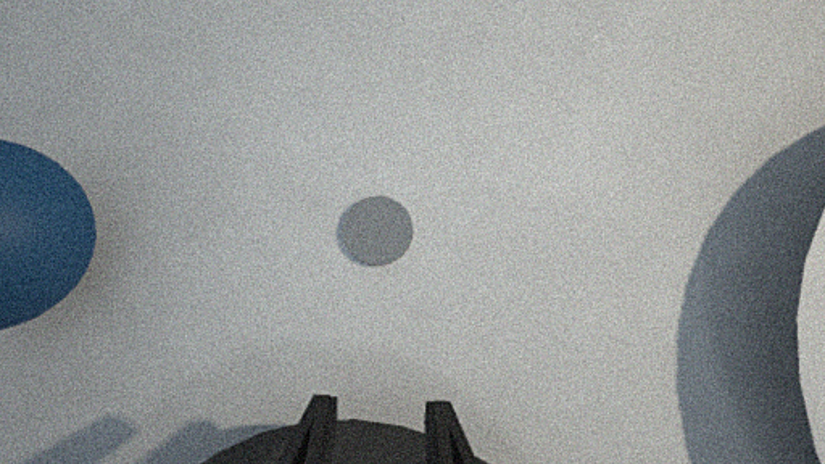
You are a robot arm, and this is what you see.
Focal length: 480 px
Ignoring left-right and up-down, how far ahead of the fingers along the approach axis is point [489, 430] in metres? 0.030 m ahead.
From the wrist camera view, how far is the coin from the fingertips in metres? 0.067 m in a straight line.
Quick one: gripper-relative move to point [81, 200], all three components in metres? Point [81, 200] is 0.092 m to the left, 0.021 m up and 0.055 m forward.
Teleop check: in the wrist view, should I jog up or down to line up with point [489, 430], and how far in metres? Should be 0.040 m down.
